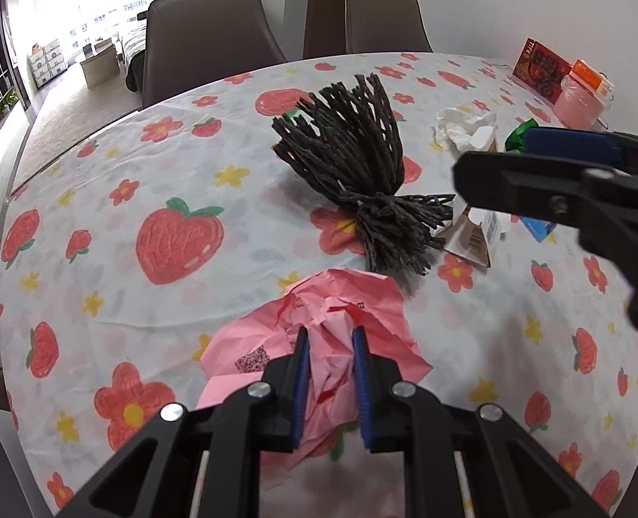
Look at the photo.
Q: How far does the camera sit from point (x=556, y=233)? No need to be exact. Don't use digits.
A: ten inches
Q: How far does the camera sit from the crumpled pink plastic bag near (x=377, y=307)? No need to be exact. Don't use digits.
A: six inches
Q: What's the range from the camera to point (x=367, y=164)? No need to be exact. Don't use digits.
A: eight inches
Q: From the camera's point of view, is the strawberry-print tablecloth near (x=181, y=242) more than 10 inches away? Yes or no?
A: no
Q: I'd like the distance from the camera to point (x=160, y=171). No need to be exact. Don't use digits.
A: ten inches
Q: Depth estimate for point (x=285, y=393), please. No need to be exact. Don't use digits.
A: three inches
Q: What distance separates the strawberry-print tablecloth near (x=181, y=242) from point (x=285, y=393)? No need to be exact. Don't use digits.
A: seven inches
